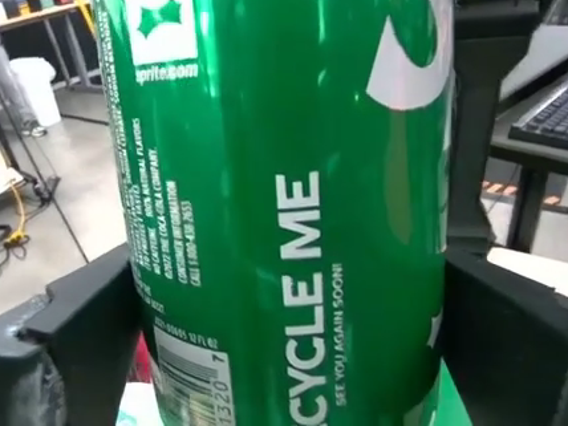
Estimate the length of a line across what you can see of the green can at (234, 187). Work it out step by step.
Actual size ≈ 5.9 cm
Endpoints: (120, 187), (447, 187)
Apparent size = 447 − 120 = 327 px
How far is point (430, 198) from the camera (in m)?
0.074
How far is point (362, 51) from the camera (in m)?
0.062
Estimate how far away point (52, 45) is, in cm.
463.6
